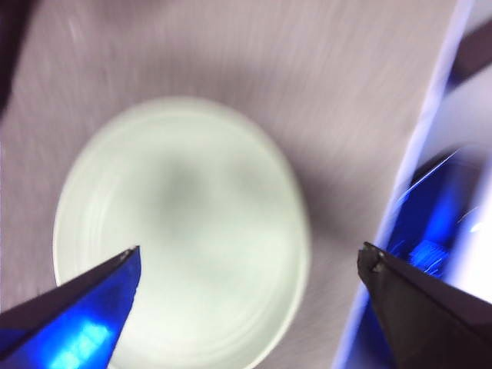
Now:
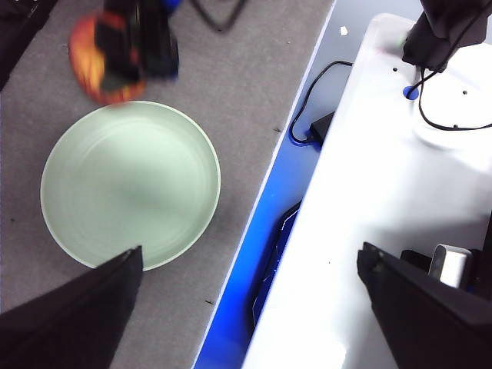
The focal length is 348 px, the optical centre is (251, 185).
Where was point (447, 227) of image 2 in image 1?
out of view
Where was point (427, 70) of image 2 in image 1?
out of view
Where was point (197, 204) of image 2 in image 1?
[275, 270]
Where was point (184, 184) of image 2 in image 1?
[251, 235]
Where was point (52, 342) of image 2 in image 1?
on the gripper
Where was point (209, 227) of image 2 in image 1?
[299, 308]
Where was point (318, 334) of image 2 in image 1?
out of view
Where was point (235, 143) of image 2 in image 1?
[333, 154]
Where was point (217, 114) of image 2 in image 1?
[296, 103]
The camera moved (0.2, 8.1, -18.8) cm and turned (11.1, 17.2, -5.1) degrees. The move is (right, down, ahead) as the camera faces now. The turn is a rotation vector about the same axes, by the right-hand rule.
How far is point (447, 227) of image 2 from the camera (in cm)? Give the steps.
In image 1: out of view, so can't triangulate
Estimated depth: about 41.0 cm
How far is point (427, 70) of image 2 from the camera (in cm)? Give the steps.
In image 1: out of view, so can't triangulate
Estimated depth: about 45.1 cm
